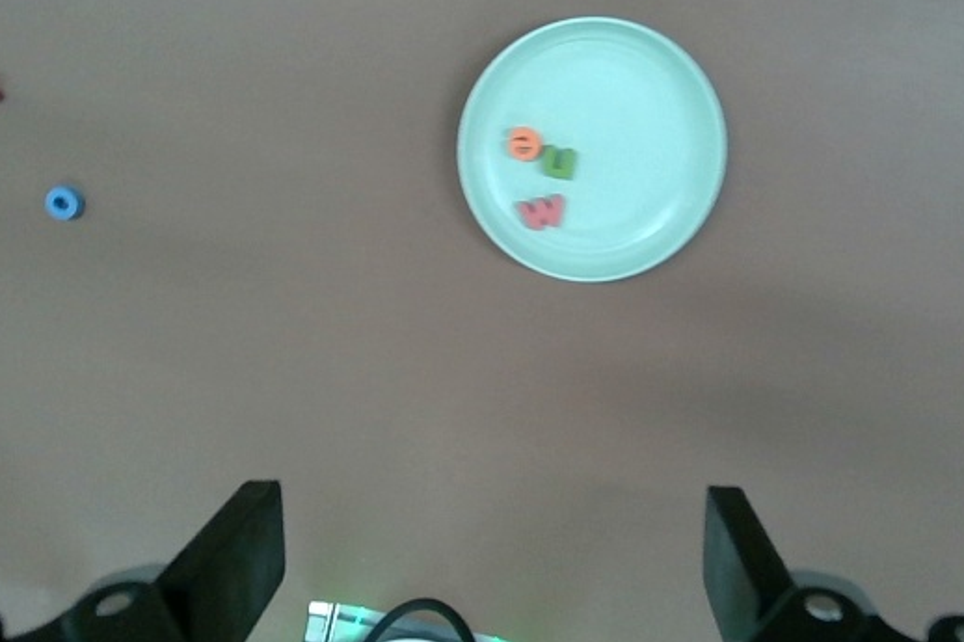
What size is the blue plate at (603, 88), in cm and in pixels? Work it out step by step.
True size: about 19.9 cm
Edges: (458, 148), (724, 148)
Size in the image = 724 - 458 = 266 px
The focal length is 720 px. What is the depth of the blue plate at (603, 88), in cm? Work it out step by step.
Distance from the camera = focal length * true size / size in the image = 720 * 19.9 / 266 = 53.9 cm
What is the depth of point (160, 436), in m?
0.628
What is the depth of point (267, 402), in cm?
61.9
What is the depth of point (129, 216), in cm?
57.6
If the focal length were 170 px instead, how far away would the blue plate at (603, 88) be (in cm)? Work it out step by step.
Distance from the camera = focal length * true size / size in the image = 170 * 19.9 / 266 = 12.7 cm
